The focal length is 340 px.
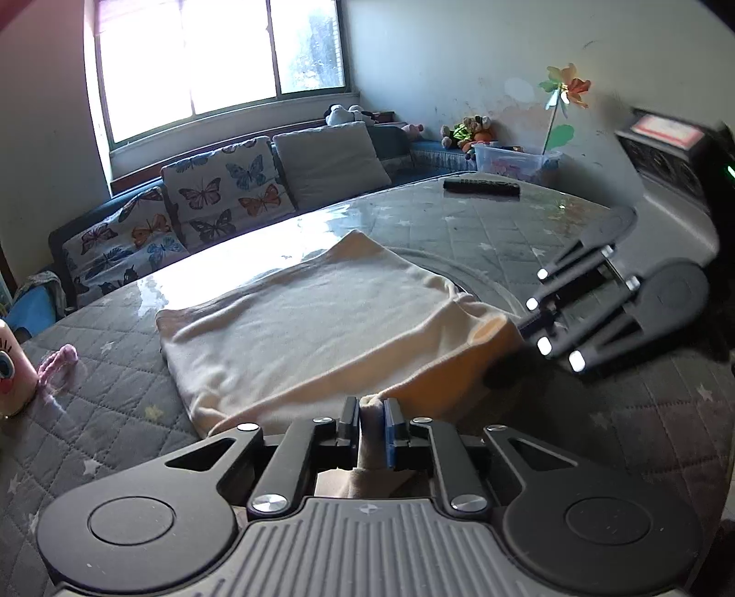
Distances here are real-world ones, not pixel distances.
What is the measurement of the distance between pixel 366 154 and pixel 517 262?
1771 millimetres

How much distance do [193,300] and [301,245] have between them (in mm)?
174

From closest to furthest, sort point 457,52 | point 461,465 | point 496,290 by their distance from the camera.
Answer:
point 461,465 < point 496,290 < point 457,52

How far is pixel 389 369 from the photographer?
25.0cm

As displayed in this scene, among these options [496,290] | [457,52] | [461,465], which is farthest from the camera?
[457,52]

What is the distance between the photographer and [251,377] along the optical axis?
0.873 feet

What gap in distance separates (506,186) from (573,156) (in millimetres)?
1175

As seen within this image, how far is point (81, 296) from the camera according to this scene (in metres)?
1.108

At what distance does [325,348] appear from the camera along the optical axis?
28.9cm

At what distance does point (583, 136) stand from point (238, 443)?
6.024ft

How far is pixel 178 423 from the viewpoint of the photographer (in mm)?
229

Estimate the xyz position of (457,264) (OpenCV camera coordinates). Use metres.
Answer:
(0.102, -0.069, 0.391)

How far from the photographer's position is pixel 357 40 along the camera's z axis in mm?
2144

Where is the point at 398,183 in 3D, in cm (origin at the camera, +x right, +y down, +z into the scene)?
(16.6, -84.0, 192.9)

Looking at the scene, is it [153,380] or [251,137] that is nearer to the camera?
[153,380]

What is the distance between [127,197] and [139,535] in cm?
187.9

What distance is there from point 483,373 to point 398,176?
2.105 m

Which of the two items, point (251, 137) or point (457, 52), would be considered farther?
point (251, 137)

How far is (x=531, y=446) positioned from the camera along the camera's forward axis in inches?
3.20

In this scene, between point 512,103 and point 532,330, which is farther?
point 512,103

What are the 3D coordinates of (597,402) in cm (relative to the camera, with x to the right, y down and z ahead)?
(16.6, 5.9, 20.7)

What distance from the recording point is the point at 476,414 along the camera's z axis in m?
0.193

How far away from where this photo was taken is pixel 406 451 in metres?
0.101
